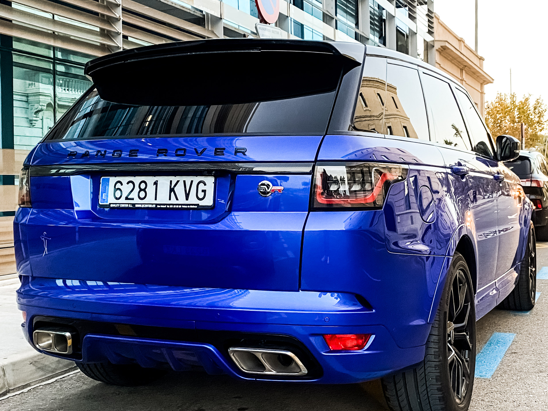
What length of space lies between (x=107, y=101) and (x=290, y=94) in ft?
3.06

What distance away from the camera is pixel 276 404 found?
157 inches

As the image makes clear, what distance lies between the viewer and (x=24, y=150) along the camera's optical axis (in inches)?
365

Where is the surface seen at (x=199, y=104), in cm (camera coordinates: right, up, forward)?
(-31, 42, 322)

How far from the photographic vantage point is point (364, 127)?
3.12 metres

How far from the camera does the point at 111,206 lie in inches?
126

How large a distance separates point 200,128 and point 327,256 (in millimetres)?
764

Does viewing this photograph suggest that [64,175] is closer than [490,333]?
Yes

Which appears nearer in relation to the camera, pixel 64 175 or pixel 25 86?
pixel 64 175

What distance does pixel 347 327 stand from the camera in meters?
2.87

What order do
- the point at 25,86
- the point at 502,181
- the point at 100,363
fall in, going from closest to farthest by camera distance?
the point at 100,363 < the point at 502,181 < the point at 25,86

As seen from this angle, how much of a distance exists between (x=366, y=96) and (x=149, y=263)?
45.1 inches

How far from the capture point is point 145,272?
3096 mm

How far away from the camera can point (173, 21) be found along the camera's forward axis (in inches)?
478

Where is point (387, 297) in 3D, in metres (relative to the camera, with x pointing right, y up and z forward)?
(0.44, -0.36, 2.98)

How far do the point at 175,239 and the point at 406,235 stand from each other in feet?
3.04

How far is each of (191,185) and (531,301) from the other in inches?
177

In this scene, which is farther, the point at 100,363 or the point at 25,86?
the point at 25,86

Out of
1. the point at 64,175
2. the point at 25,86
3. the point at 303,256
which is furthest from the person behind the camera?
the point at 25,86

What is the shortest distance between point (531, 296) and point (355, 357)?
4.16 m

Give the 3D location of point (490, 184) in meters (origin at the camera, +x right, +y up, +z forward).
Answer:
(1.35, 0.13, 4.71)

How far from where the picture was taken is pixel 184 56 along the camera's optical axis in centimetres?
334

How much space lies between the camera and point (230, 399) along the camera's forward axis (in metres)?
4.09
